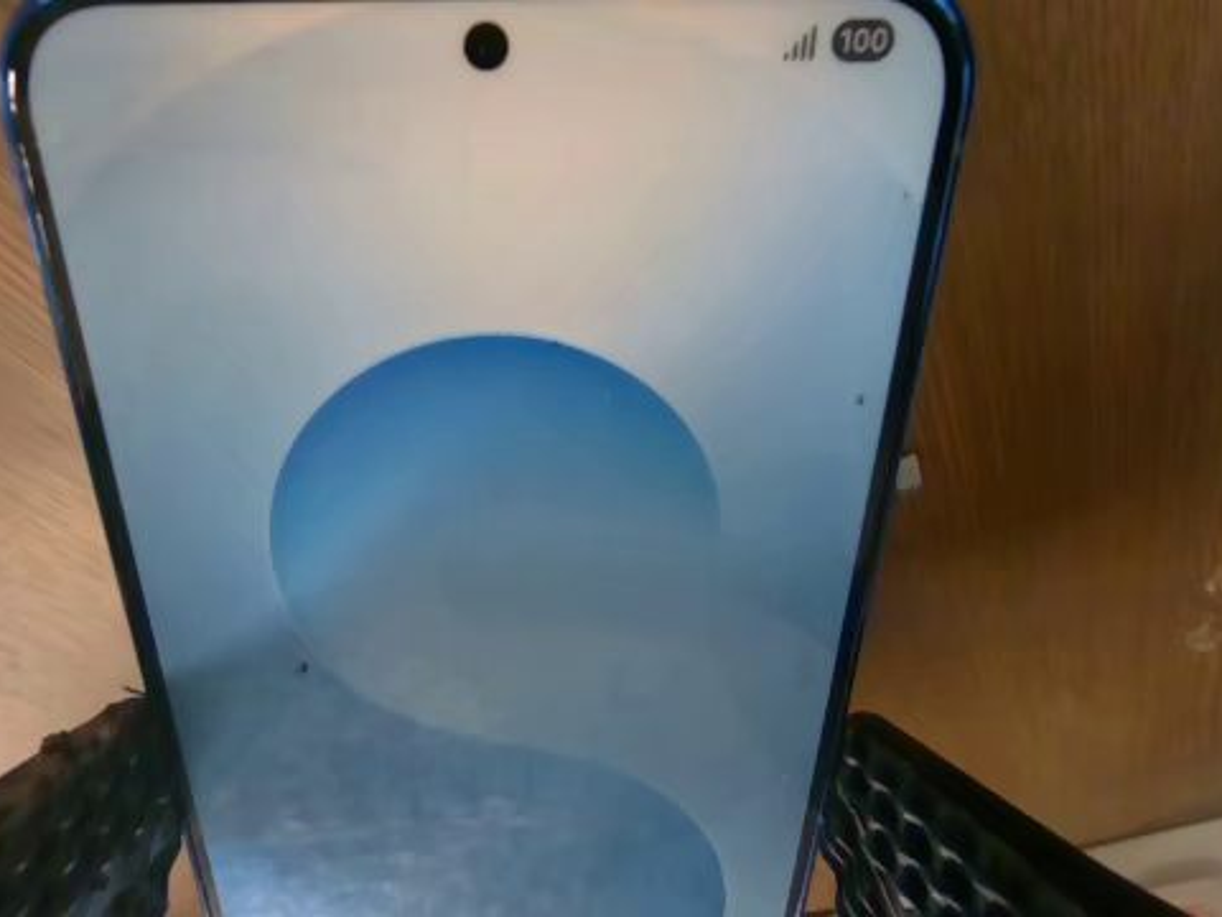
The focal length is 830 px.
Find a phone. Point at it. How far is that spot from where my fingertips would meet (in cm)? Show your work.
Where the fingertips would meet: pixel (509, 753), depth ~ 9.5 cm
Phone: pixel (492, 255), depth ~ 7.0 cm
Forward = object depth - fingertip depth = 7.0 - 9.5 = -2.5 cm
Right of the fingertips ~ -0.1 cm
Down from the fingertips ~ -5.1 cm
Distance = sqrt(forward**2 + right**2 + down**2) = sqrt((-2.5)**2 + (-0.1)**2 + (-5.1)**2) = 5.7 cm
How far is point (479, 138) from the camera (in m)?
0.066
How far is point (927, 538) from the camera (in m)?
0.213
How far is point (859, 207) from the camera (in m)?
0.068
